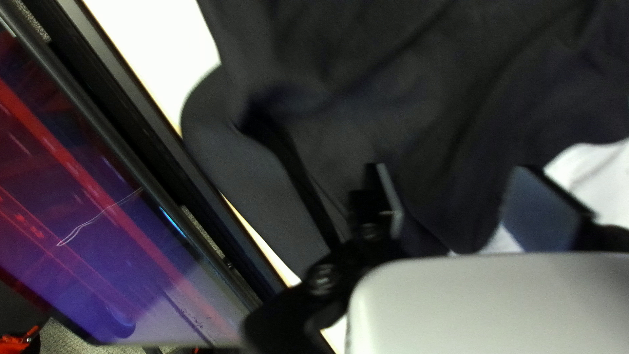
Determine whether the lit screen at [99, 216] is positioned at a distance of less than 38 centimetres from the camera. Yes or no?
yes
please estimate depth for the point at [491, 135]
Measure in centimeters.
around 21.6 centimetres
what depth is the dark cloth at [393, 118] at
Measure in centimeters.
around 20.1 centimetres
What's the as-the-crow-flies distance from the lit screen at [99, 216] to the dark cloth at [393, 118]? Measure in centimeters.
around 18.6 centimetres
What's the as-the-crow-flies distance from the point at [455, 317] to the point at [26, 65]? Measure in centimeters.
around 19.3 centimetres
